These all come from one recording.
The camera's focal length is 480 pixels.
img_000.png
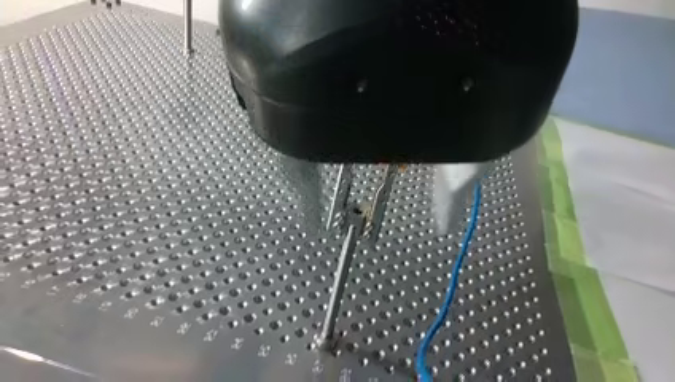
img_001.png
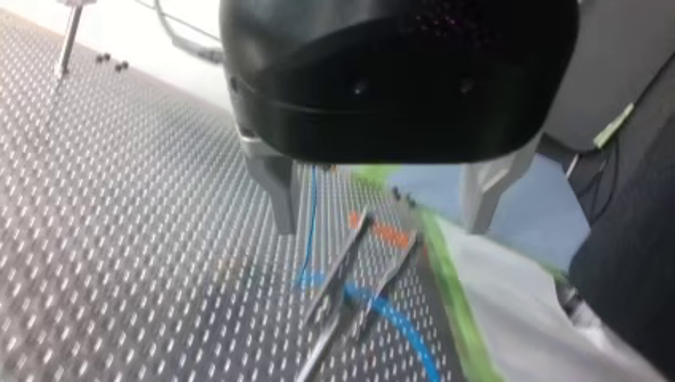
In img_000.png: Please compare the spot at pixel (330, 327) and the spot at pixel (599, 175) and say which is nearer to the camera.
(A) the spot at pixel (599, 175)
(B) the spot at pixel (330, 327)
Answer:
(B) the spot at pixel (330, 327)
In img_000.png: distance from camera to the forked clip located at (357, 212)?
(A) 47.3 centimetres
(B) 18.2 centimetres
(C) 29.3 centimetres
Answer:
(C) 29.3 centimetres
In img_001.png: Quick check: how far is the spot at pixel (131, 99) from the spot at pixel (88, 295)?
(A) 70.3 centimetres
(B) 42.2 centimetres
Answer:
(B) 42.2 centimetres
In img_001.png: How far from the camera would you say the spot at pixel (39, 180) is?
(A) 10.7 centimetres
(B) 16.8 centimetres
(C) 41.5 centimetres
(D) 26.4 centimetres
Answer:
(C) 41.5 centimetres
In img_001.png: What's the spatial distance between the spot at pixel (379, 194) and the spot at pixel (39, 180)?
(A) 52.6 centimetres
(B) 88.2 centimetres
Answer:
(A) 52.6 centimetres
